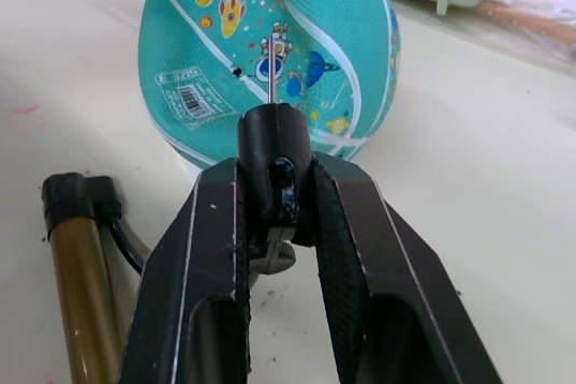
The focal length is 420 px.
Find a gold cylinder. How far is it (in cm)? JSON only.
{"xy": [93, 341], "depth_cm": 19.6}
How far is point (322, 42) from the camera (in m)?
0.232
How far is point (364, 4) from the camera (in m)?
0.227
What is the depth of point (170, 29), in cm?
28.1
